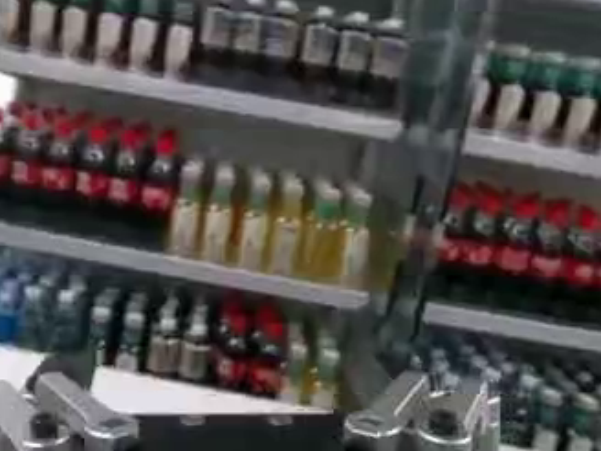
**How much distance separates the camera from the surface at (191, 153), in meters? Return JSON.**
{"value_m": 1.51}

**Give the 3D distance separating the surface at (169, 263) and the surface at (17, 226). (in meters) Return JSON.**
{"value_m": 0.33}

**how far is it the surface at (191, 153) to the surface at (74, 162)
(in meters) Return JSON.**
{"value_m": 0.36}

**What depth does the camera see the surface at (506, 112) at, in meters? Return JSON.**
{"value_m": 1.34}

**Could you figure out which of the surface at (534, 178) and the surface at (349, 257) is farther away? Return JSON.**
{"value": "surface at (534, 178)"}

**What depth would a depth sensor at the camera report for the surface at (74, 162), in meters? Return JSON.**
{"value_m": 1.21}

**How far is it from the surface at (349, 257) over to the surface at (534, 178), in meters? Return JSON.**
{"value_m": 0.61}

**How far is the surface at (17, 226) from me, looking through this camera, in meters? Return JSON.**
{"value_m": 1.17}

